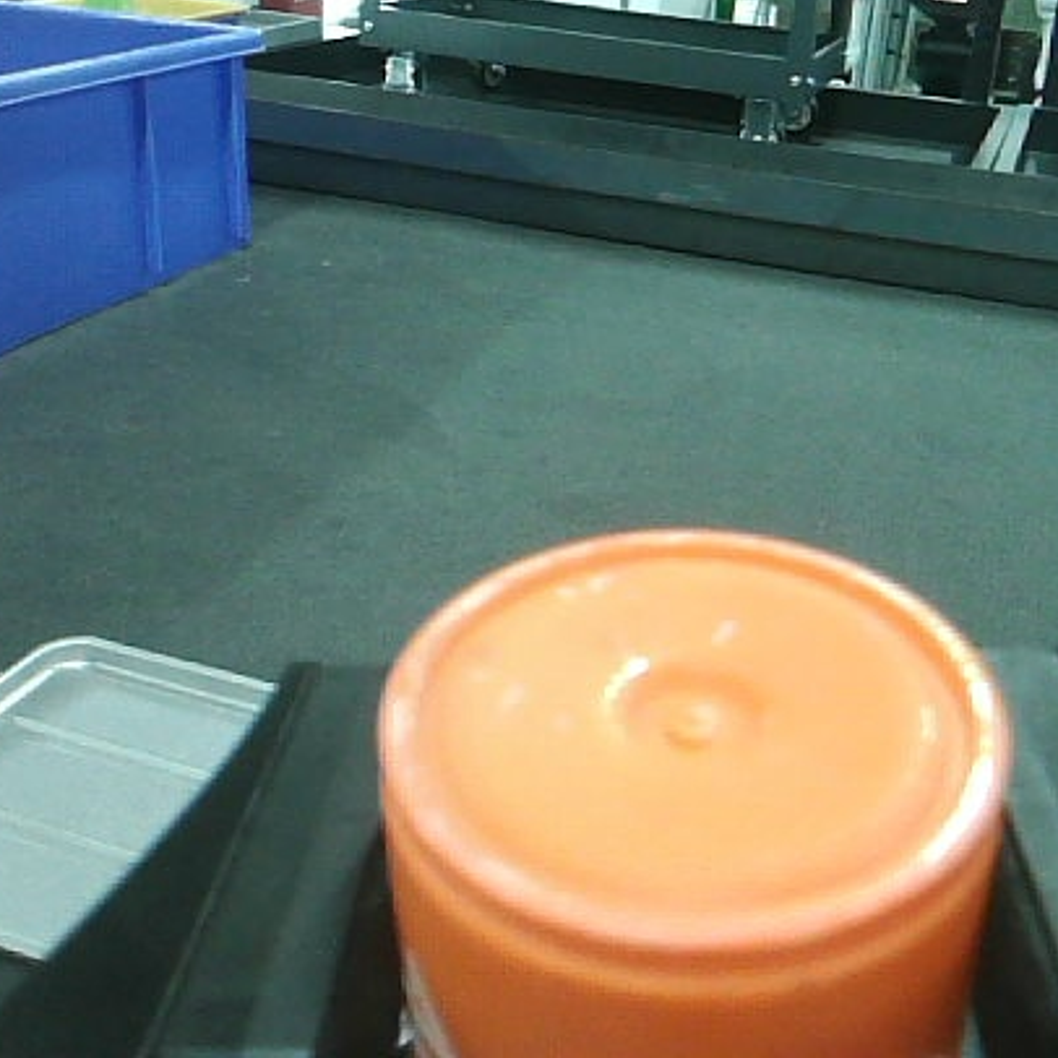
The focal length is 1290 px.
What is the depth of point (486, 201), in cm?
115.3
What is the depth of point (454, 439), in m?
0.764
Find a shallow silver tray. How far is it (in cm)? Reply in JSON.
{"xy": [19, 809], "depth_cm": 46.7}
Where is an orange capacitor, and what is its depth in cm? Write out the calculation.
Location: (697, 770)
Endpoints: (384, 794), (1001, 794)
Apparent size = 1001 - 384 = 617 px
Real size ≈ 4.0 cm
Depth = focal length × real size / apparent size = 1290 × 4.0 / 617 = 8.4 cm
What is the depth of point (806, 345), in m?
0.935
